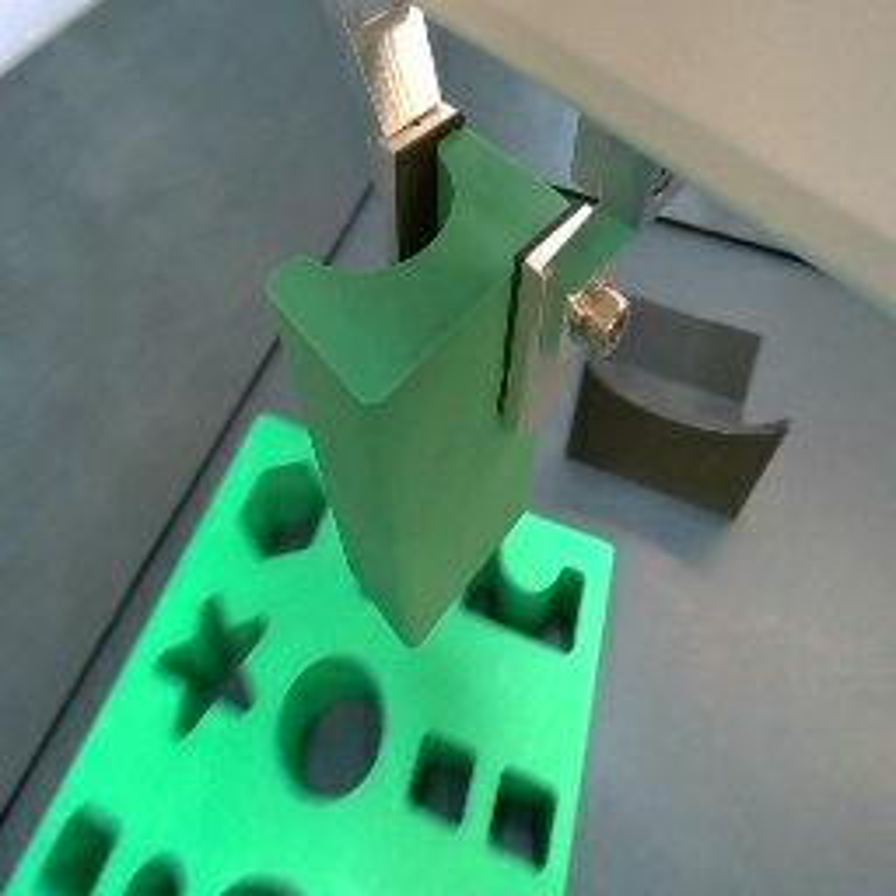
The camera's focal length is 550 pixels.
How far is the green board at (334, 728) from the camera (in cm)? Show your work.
Actual span ~ 22.6 cm
Edges: (135, 653), (571, 818)
Apparent span = sqrt((571 - 135)**2 + (818 - 653)**2) = 466 px
Depth = focal length * actual span / apparent span = 550 * 22.6 / 466 = 26.7 cm
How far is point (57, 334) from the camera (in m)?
0.326
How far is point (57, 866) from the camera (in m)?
0.248
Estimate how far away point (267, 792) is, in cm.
25.3
